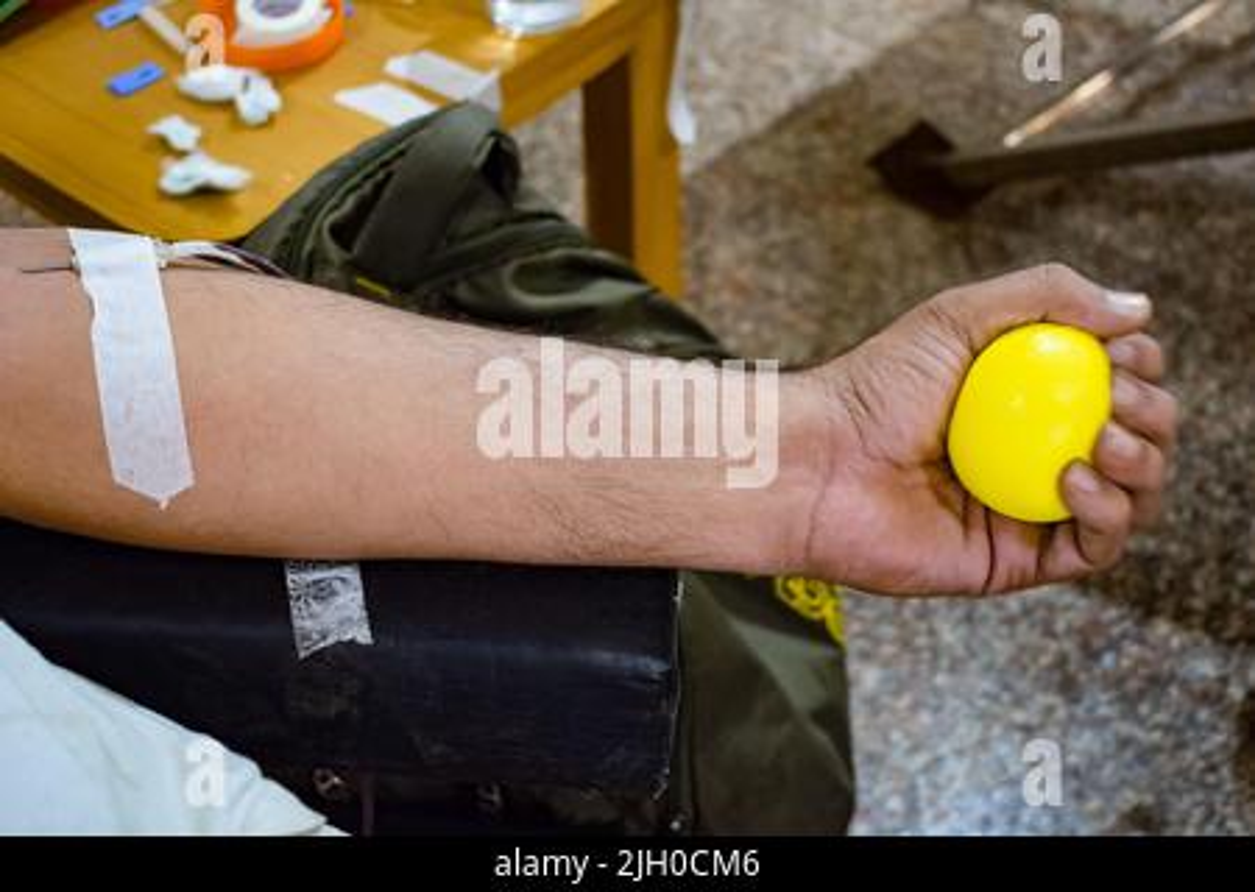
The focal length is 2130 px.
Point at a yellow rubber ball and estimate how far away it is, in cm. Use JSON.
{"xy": [1030, 419], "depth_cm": 65.1}
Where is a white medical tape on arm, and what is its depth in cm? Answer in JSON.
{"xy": [135, 363], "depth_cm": 64.4}
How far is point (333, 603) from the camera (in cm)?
62.6
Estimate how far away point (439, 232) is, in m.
0.789
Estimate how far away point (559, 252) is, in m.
0.826
